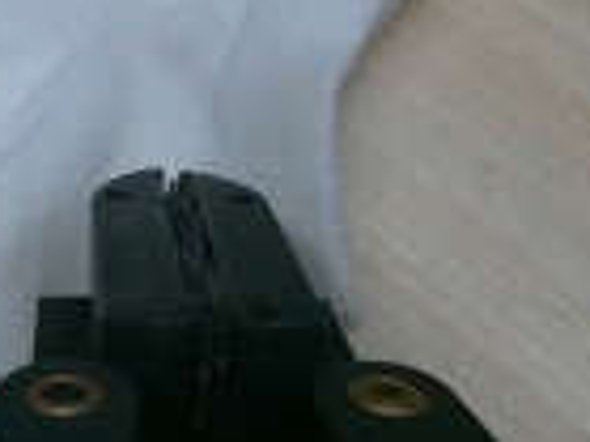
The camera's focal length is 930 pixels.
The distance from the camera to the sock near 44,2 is 11.4 centimetres.
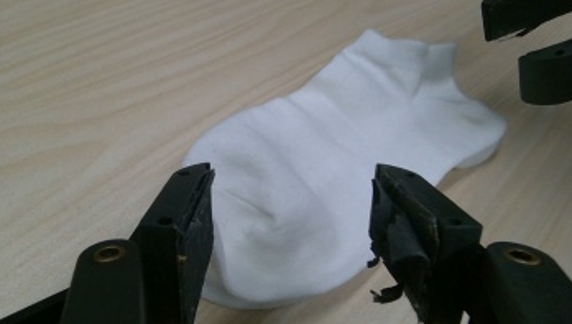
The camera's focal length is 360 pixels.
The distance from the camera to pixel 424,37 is 25.7 centimetres.
